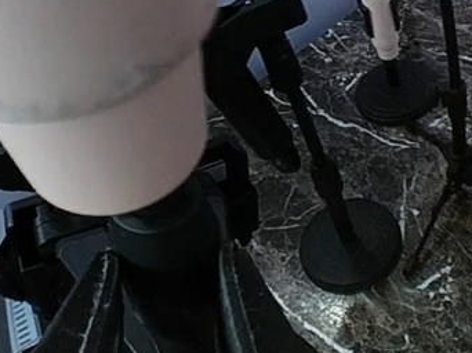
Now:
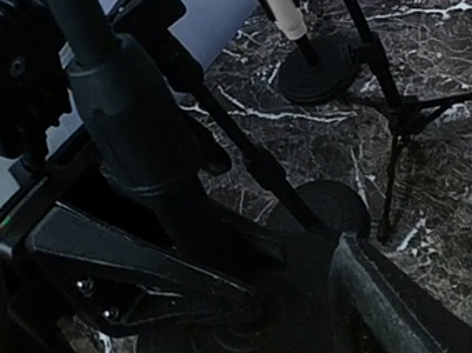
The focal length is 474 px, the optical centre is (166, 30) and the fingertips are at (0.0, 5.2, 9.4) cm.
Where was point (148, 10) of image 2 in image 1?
[272, 11]
